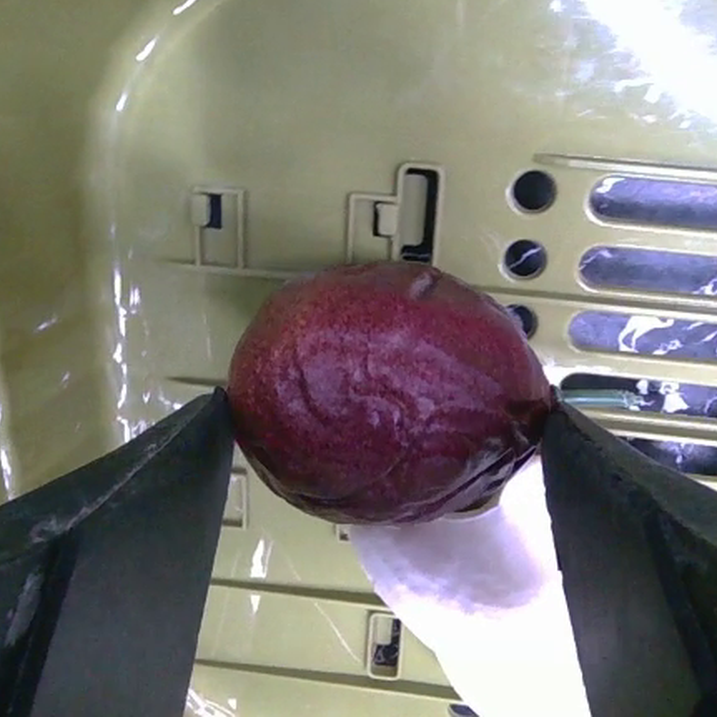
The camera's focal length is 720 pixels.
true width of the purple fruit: 6.1 centimeters
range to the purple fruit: 12.7 centimeters
